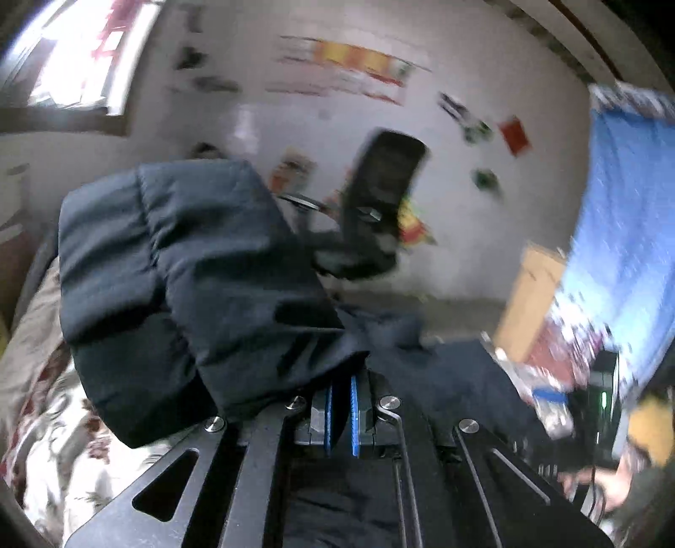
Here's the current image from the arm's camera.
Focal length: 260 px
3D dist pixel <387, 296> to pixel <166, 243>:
193 cm
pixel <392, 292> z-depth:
205 cm
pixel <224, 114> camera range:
133 cm
